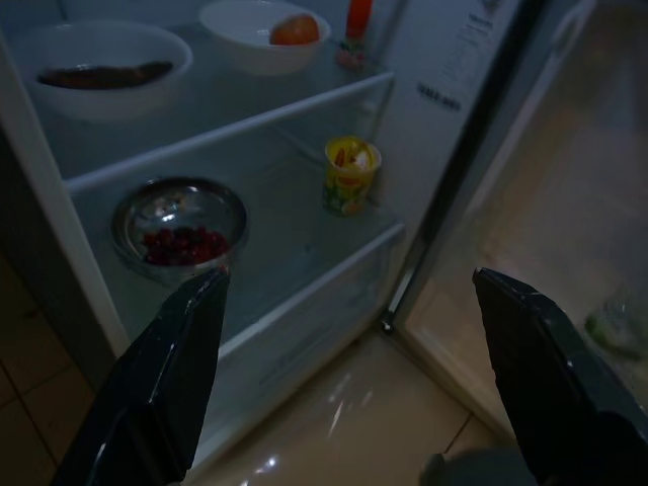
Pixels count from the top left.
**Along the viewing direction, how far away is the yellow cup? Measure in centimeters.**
Approx. 58 cm

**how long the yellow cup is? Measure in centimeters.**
Approx. 11 cm

